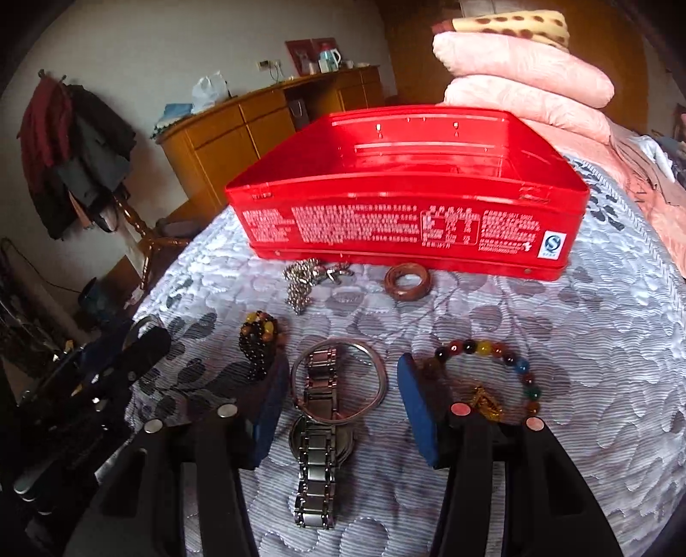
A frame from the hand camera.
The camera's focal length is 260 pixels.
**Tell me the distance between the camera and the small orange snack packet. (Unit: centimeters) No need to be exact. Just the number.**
Small orange snack packet not found

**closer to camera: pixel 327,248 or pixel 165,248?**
pixel 327,248

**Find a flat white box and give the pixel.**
No flat white box in view

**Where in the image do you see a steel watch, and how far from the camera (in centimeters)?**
320,463, 9 centimetres

